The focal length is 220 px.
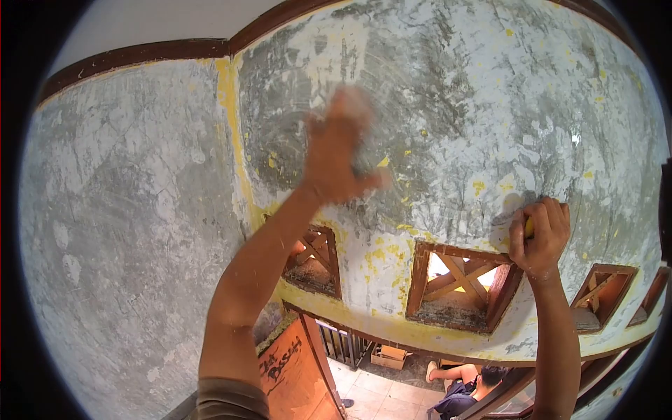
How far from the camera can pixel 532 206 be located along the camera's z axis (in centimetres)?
18.6

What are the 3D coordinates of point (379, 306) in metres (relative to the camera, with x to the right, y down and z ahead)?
(0.067, 0.205, 0.433)

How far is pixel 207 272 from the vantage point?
16.13 inches

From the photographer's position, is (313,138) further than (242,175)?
No

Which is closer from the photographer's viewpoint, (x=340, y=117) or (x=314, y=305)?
(x=340, y=117)

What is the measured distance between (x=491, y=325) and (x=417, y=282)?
0.657 ft

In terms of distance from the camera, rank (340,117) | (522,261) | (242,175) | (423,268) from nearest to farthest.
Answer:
(522,261)
(340,117)
(423,268)
(242,175)

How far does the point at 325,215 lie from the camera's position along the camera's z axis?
1.329ft

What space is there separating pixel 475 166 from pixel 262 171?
1.350 ft

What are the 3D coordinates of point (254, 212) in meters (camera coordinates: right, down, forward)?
(-0.242, 0.001, 0.518)

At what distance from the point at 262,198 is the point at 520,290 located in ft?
1.87

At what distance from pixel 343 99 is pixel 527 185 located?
11.68 inches

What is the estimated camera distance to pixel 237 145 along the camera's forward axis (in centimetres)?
44.8

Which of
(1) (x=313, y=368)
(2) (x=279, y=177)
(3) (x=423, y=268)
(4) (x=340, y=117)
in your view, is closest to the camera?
(4) (x=340, y=117)

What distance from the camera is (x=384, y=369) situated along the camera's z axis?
210.7 centimetres

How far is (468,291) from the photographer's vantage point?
359 millimetres

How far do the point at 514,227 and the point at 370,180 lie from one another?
0.22 meters

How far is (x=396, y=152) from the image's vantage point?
294 millimetres

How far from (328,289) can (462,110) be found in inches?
18.46

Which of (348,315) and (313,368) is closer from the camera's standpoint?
(348,315)

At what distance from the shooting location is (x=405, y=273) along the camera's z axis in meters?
0.37

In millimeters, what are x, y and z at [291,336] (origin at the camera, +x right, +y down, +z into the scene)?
(-183, 401, 594)

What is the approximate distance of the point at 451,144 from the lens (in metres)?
0.25
